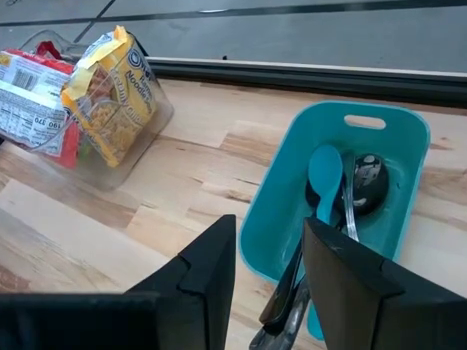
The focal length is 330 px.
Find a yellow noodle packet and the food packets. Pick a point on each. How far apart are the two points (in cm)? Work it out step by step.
Yellow noodle packet: pixel (115, 88), depth ≈ 34.8 cm
Food packets: pixel (25, 98), depth ≈ 35.7 cm
Gap in the image plane ≈ 10.5 cm
Depth gap = 35.7 - 34.8 = 0.9 cm
Distance = sqrt(gap in the image plane^2 + depth gap^2) = sqrt(10.5^2 + 0.9^2) = 10.5 cm
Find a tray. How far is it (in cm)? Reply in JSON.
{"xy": [400, 133], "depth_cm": 25.8}
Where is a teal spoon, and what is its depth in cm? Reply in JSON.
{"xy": [326, 183], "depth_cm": 27.5}
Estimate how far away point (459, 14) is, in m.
1.47
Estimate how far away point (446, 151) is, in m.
0.28
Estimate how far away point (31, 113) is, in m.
0.36
